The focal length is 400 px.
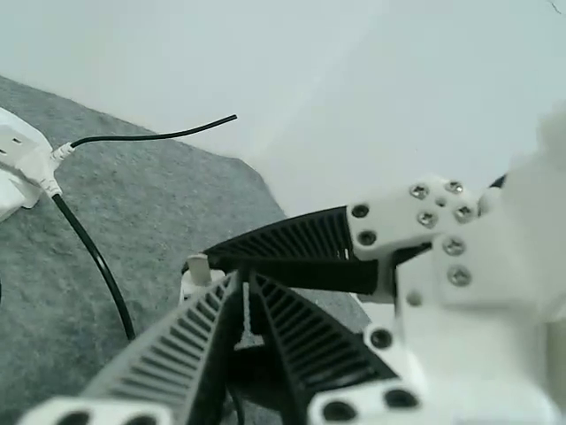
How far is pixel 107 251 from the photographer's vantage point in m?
0.246

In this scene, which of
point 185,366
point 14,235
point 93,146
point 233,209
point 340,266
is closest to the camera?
point 185,366

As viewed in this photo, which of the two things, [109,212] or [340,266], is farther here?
[109,212]

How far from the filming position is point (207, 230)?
0.342 meters

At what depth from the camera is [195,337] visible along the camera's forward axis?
0.303ft

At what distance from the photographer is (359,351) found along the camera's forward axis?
85mm

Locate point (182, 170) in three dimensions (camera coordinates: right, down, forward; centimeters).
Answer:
(-8.4, -3.4, 35.9)

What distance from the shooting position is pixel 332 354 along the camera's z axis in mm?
85

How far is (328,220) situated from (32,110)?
0.227 meters

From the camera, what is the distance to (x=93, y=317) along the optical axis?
0.217 m

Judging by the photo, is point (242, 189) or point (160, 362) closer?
point (160, 362)

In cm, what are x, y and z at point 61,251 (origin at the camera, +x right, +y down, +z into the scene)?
(-11.8, 2.4, 22.2)

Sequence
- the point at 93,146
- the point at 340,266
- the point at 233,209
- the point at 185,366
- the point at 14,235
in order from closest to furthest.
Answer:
the point at 185,366, the point at 340,266, the point at 14,235, the point at 93,146, the point at 233,209

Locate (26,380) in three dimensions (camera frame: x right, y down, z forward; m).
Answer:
(-0.109, 0.075, 0.176)

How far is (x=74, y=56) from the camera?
321mm

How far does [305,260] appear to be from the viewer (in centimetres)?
12.5

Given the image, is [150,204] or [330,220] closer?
[330,220]

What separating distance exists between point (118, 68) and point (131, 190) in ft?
0.455

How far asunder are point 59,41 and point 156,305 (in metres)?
0.222

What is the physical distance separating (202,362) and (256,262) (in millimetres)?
51

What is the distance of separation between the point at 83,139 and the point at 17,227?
0.090 meters

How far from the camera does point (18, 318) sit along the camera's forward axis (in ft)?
0.612

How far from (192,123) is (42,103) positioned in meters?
0.168
